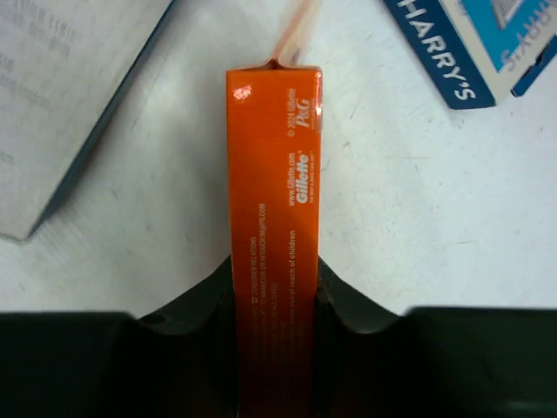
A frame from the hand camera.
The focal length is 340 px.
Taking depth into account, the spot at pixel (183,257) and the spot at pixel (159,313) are 10.8 cm apart.
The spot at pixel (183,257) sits 18.3 cm from the camera.
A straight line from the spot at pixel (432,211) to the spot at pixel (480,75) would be 9.4 cm long.
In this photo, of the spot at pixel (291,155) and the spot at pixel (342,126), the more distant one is the spot at pixel (342,126).
